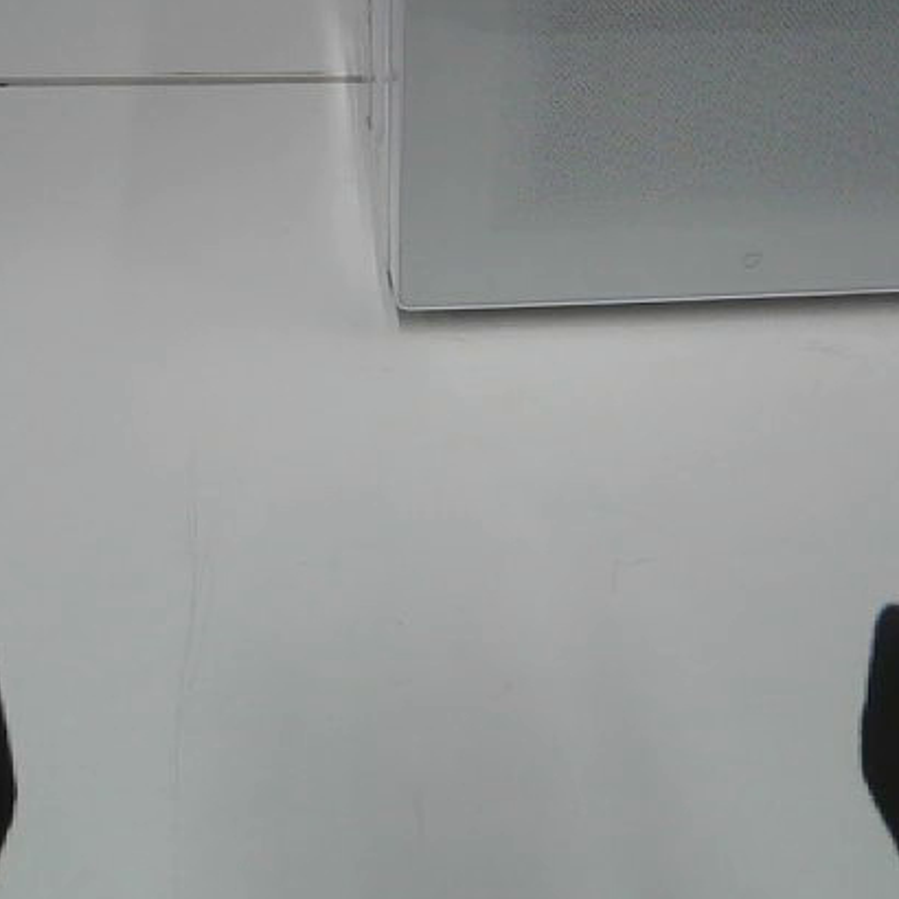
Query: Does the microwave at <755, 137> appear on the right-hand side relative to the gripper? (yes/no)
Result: yes
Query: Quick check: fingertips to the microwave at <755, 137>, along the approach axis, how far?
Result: 38.0 centimeters
